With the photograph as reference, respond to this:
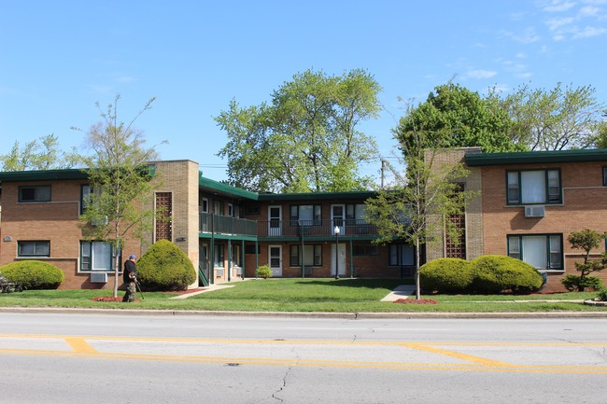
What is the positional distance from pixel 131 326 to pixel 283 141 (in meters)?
40.0

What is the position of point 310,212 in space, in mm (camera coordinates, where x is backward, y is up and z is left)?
(-40750, -647, -441)

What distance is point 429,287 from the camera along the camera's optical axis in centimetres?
2592

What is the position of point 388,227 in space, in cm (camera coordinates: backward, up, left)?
(-2177, -85, -284)

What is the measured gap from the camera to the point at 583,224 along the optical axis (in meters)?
26.8

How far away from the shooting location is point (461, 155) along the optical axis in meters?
27.7

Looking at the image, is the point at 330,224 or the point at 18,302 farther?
the point at 330,224

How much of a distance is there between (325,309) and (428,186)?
5957 mm

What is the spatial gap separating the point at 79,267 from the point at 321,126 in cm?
3128

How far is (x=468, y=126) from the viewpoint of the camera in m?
46.0

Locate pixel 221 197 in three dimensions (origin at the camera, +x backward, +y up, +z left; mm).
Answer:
(-36812, 266, 4648)

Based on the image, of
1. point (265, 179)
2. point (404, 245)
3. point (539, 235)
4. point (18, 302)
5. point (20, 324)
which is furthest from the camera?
point (265, 179)

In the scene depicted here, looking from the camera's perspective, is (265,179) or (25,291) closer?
(25,291)

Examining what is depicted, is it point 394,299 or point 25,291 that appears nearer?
point 394,299

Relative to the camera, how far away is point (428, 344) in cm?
1184

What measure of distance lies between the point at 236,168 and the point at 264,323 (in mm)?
43377

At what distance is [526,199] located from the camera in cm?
2745

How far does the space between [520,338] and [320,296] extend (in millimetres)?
11987

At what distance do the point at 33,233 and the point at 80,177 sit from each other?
12.0 ft

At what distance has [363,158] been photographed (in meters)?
57.8

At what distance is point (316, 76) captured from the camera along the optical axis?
5747 centimetres

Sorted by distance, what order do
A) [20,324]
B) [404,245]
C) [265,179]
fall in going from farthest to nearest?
1. [265,179]
2. [404,245]
3. [20,324]

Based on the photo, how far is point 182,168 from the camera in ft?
95.8
